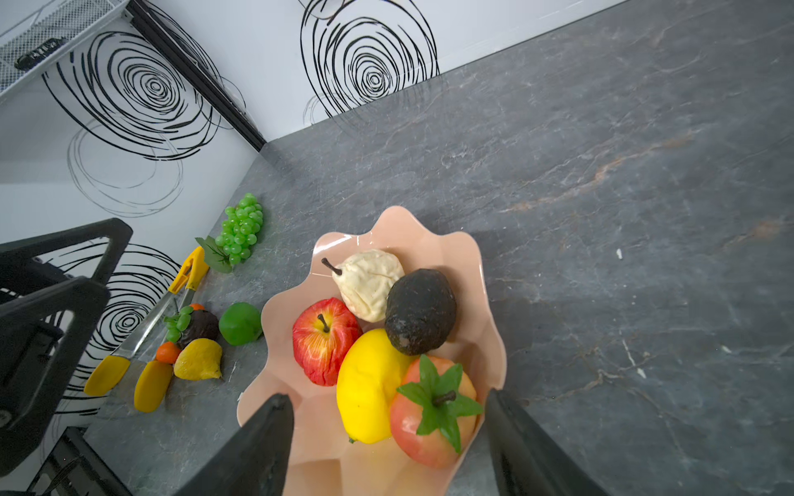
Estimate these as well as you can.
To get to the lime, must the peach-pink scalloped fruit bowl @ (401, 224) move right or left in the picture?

left

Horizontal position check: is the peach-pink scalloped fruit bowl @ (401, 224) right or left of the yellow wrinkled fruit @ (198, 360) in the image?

right

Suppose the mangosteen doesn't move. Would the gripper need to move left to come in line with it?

yep

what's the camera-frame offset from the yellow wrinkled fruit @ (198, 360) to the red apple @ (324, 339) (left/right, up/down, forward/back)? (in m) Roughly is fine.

right by 0.20 meters, up by 0.07 meters and back by 0.13 meters

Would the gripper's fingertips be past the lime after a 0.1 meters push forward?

nope

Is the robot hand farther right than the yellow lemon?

yep

